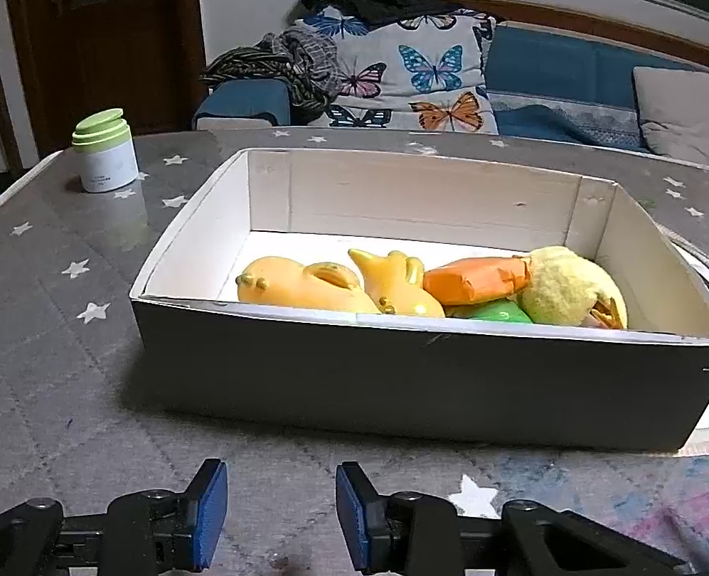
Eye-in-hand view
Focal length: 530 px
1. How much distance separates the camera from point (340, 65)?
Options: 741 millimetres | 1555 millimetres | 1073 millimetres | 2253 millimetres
1555 millimetres
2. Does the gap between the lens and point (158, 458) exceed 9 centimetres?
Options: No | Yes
Yes
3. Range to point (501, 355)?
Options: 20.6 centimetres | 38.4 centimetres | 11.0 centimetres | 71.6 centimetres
20.6 centimetres
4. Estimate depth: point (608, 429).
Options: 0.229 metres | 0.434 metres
0.229 metres
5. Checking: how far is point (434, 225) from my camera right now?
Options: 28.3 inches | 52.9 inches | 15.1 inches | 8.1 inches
15.1 inches
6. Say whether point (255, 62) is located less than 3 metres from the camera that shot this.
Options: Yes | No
Yes
